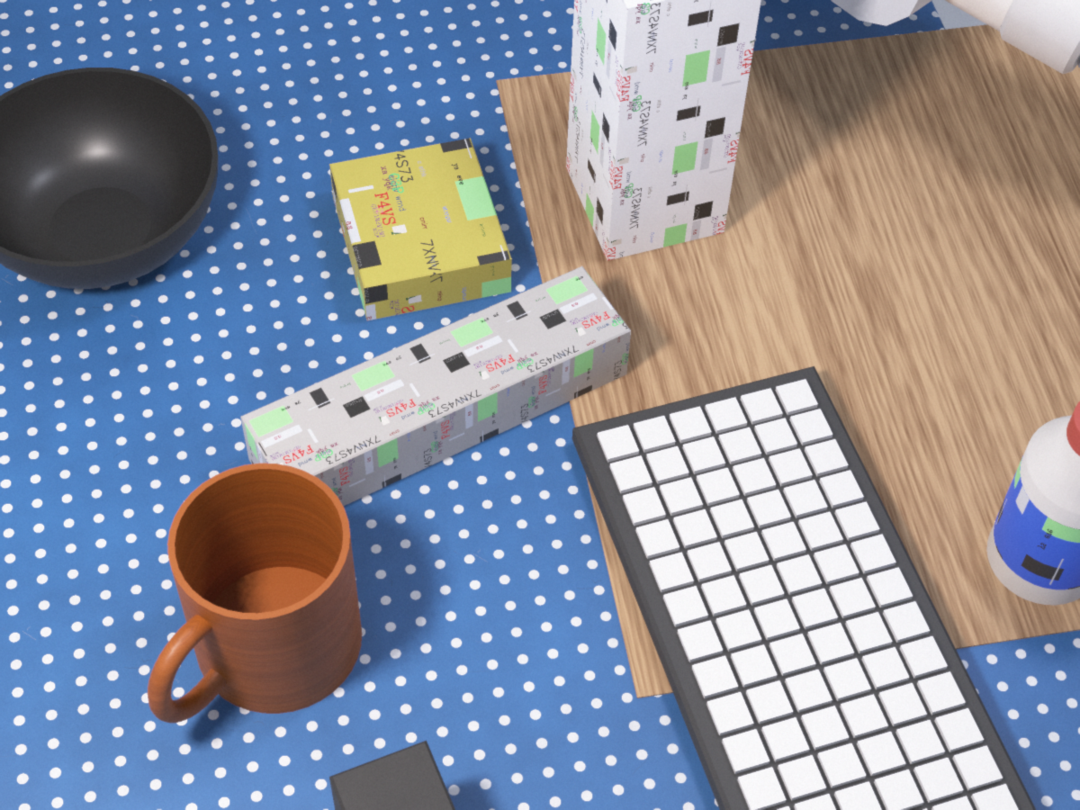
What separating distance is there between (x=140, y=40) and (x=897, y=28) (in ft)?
1.47

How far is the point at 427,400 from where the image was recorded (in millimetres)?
897

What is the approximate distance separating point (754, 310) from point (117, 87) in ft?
1.20

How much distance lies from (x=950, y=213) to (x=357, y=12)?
1.207 feet

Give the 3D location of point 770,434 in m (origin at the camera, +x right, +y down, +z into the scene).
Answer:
(0.114, 0.014, 0.916)

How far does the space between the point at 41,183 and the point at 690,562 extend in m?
0.42

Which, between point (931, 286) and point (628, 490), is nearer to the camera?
point (628, 490)

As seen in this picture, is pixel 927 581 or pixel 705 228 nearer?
pixel 927 581

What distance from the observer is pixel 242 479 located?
81.7 cm

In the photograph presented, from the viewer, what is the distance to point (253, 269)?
39.04 inches

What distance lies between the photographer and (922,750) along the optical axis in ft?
2.70

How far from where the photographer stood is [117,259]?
0.93m

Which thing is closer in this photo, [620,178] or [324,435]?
[324,435]

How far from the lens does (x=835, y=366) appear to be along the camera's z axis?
962mm

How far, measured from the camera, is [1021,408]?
0.95 metres

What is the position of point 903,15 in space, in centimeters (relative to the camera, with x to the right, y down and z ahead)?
(18.6, -20.0, 95.3)

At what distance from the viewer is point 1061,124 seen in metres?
1.06
